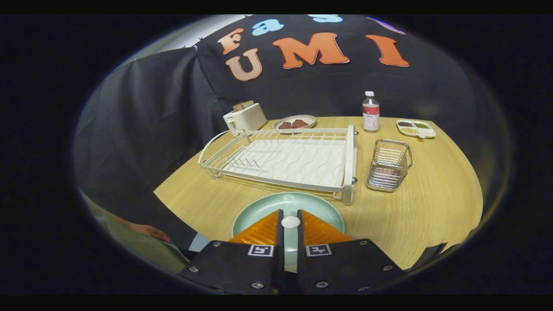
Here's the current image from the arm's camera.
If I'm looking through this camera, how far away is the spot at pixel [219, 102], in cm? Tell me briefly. The spot at pixel [219, 102] sits 103.8 centimetres from the camera.
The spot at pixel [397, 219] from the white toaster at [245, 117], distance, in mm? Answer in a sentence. The distance of the spot at pixel [397, 219] from the white toaster at [245, 117] is about 707 millimetres.
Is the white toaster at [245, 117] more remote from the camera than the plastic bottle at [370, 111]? yes
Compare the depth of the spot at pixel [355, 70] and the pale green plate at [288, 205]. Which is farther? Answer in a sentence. Between the pale green plate at [288, 205] and the spot at pixel [355, 70], the one that lies farther from the camera is the spot at pixel [355, 70].
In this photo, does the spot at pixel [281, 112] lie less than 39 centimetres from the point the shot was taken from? no
